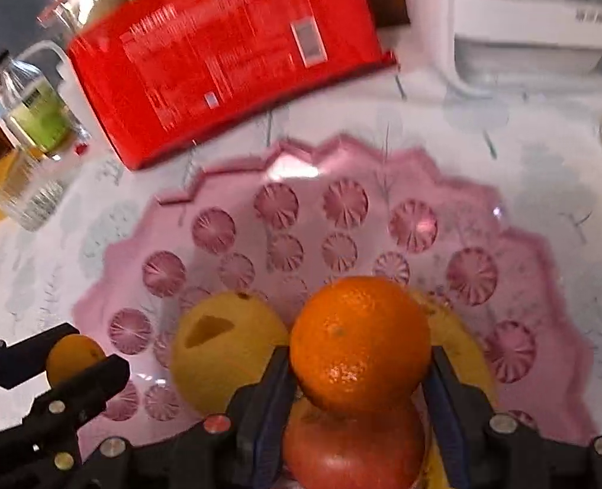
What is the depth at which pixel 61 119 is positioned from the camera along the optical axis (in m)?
0.425

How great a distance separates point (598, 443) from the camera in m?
0.052

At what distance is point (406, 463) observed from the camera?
0.405 feet

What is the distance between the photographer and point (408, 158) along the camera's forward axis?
185 millimetres

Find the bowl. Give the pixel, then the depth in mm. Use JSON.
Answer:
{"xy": [297, 203], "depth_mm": 222}

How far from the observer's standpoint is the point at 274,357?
4.44 inches

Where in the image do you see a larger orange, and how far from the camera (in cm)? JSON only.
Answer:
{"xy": [360, 343], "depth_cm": 9.8}

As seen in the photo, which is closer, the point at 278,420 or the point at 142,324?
the point at 278,420

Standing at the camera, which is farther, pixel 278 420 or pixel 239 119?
pixel 239 119

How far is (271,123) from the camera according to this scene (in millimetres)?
337

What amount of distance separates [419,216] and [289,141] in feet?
0.290

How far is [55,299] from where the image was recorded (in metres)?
0.307

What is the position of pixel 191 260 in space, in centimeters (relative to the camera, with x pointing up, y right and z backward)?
(-1.0, -7.1, -22.7)

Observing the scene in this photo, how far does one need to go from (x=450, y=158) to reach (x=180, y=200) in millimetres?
201

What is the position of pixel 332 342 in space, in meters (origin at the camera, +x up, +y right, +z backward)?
(-0.028, 0.009, -0.100)

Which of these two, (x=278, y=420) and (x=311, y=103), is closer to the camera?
(x=278, y=420)

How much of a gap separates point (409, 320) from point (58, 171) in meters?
0.531

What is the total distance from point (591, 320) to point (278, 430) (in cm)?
20.5

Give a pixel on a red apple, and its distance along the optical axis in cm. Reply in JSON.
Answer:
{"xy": [353, 460], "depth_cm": 12.6}

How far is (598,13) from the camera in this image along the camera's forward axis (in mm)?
169
